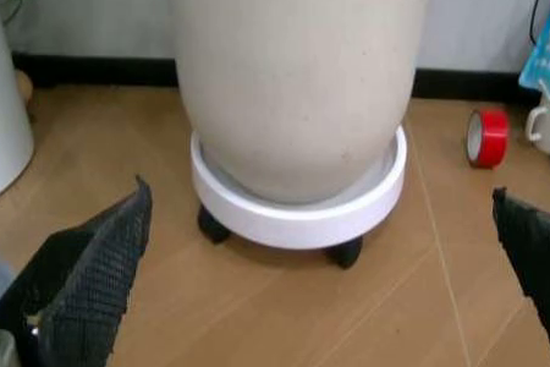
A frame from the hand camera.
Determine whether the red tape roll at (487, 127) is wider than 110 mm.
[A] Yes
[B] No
B

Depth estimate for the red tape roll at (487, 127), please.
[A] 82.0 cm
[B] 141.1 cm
A

